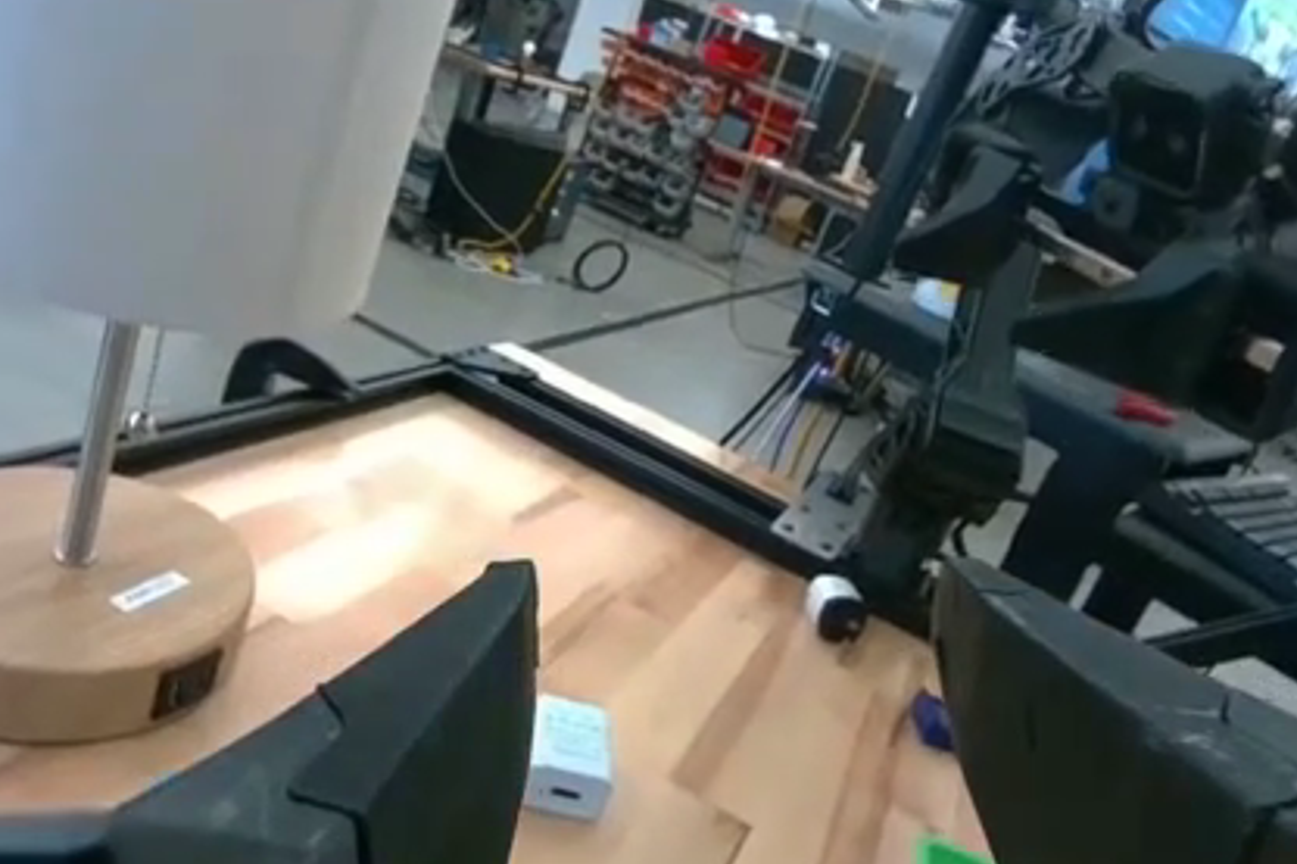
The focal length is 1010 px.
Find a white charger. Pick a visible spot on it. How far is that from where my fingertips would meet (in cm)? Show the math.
Where the fingertips would meet: pixel (745, 601), depth ≈ 11.0 cm
White charger: pixel (568, 787), depth ≈ 41.0 cm
Ahead = object depth − fingertip depth = 41.0 − 11.0 = 30.0 cm
Right of the fingertips ≈ -4.4 cm
Down from the fingertips ≈ 12.9 cm
Straight-line distance = √(ahead² + right² + down²) = √(30.0² + (-4.4)² + 12.9²) = 33.0 cm
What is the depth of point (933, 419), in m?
0.651
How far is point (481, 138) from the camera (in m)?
4.561
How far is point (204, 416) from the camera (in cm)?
58.2
